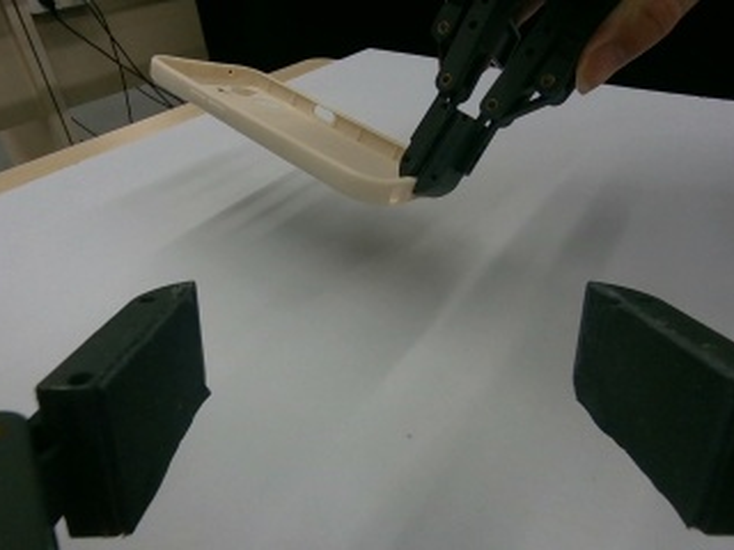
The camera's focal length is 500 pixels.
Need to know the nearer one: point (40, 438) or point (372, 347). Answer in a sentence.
It's point (40, 438).
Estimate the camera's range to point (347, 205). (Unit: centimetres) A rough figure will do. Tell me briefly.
Approximately 35 cm.
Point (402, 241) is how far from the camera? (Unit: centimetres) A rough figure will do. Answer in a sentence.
Its depth is about 31 cm.
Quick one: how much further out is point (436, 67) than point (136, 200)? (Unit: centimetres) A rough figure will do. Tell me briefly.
Close to 22 cm.
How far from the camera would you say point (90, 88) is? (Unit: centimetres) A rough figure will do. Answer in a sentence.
It's roughly 153 cm from the lens.
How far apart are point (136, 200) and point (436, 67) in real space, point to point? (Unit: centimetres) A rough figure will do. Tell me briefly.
About 38 cm apart.
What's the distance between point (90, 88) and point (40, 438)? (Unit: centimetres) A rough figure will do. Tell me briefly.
Best guess: 180 cm.
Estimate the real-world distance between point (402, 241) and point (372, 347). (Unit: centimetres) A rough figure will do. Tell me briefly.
9 cm or so.
